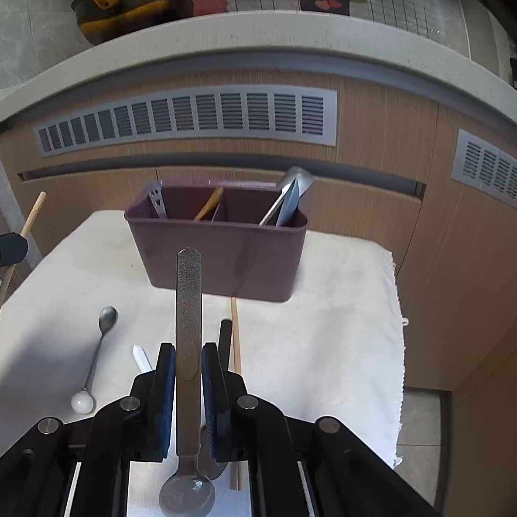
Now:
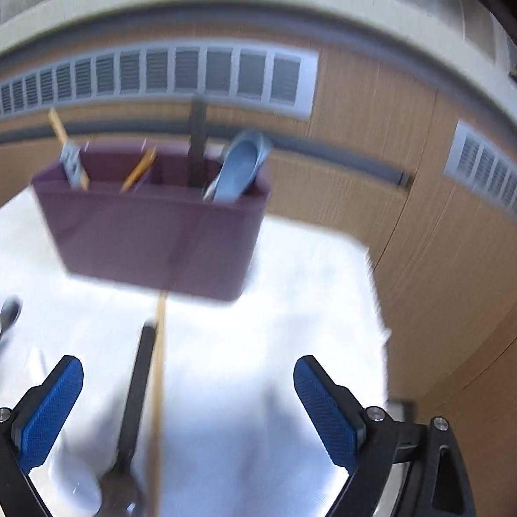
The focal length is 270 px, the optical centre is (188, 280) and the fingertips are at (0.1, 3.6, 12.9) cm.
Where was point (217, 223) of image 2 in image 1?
[271, 242]
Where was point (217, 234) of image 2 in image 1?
[273, 251]
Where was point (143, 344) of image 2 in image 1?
[223, 331]
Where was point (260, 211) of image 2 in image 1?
[303, 231]
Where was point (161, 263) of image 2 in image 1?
[228, 275]
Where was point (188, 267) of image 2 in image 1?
[249, 277]
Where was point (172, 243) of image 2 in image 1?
[239, 259]
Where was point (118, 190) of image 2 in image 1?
[193, 219]
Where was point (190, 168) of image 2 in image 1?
[248, 199]
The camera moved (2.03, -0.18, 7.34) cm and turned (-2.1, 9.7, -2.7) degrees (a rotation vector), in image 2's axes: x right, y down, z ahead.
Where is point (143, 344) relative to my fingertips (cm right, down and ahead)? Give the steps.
Match in image 1: (223, 331)
Lens distortion: small
Without the rotation = (223, 331) rotated by (2.1, -9.7, 2.7) degrees = (175, 321)
Parallax in x = 175 - 143 = 32 px
Pixels from centre = 175 - 188 = -13 px
Depth = (focal length · move right - pixels from centre · move ahead) / parallax = (270 · 2.03 - (-13) · 7.34) / 32 = (548.1 - (-95.42)) / 32 = 643.52 / 32 = 20.1 cm
Right of the camera = (x - centre x) · depth / focal length = (143 - 188) · 20.1 / 270 = -3.4 cm
Down from the camera = (y - centre y) · depth / focal length = (344 - 280) · 20.1 / 270 = 4.8 cm
Offset = (right, down, depth) - fingertips = (-3.4, 4.8, 20.1) - (0.1, 3.6, 12.9) = (-3.5, 1.2, 7.2) cm
Between the fingers? no
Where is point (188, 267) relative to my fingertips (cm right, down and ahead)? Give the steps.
Match in image 1: (249, 277)
Lens distortion: too large to triangulate
Estimated depth ≈ 20.6 cm
Right of the camera = (x - centre x) · depth / focal length = (188 - 188) · 20.6 / 270 = 0.0 cm
Down from the camera = (y - centre y) · depth / focal length = (267 - 280) · 20.6 / 270 = -1.0 cm
Offset = (right, down, depth) - fingertips = (0.0, -1.0, 20.6) - (0.1, 3.6, 12.9) = (-0.1, -4.6, 7.7) cm
Between the fingers? no
